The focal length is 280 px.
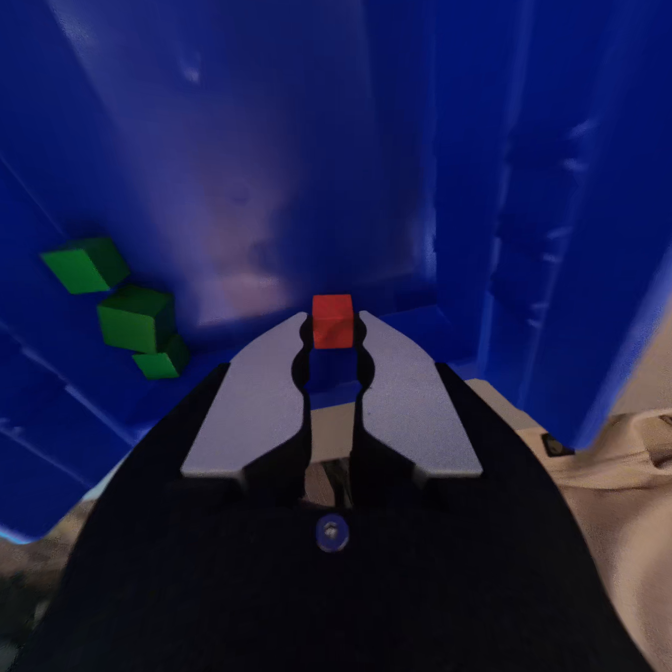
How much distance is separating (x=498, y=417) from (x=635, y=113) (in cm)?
6.9

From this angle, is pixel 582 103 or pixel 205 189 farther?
pixel 205 189

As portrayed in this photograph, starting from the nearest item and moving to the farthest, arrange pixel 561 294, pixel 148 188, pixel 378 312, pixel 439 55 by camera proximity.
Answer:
pixel 561 294 < pixel 439 55 < pixel 148 188 < pixel 378 312

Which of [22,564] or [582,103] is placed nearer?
[582,103]

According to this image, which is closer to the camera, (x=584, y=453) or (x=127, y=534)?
(x=127, y=534)

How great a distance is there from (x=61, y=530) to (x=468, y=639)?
9.642ft

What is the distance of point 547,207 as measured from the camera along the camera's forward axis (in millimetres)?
77

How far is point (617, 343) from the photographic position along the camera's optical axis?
7.0 centimetres

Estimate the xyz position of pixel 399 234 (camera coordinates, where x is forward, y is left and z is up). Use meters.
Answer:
(0.148, -0.033, 0.053)

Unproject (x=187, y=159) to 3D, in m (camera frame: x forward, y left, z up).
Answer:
(0.124, 0.065, 0.078)

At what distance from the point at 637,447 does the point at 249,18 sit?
0.556 m

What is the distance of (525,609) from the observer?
0.041 metres

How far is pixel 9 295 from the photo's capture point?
0.116 metres

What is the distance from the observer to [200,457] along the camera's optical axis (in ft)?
0.213

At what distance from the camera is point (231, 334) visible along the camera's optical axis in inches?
7.02

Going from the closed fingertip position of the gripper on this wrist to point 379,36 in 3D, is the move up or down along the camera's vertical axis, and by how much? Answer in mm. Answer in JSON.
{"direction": "up", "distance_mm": 101}

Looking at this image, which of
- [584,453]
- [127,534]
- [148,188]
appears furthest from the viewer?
[584,453]

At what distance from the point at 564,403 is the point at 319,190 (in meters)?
0.130

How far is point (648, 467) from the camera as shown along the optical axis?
1.140ft

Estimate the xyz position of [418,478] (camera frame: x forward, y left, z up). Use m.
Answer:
(0.062, -0.018, -0.031)

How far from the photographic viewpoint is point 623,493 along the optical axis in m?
0.350

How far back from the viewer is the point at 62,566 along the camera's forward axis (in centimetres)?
215.1

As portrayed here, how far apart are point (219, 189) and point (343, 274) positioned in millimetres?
73

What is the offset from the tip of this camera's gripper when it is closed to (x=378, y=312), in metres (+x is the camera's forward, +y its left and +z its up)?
(0.032, -0.028, 0.005)

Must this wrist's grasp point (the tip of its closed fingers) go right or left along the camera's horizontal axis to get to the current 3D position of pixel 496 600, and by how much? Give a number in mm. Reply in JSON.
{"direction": "right", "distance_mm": 25}

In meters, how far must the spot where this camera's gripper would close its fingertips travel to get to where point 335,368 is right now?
0.029

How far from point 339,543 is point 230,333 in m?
0.150
